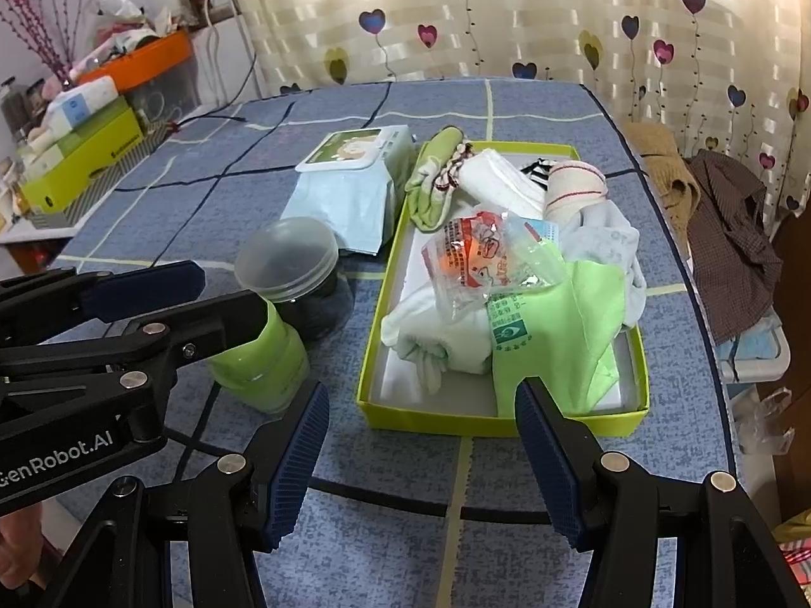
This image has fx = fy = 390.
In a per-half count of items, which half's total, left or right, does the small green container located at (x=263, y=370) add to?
Left

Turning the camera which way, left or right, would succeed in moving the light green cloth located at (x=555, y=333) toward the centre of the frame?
Right

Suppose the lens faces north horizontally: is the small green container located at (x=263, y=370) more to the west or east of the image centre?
West

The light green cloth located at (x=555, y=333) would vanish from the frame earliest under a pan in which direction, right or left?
Left

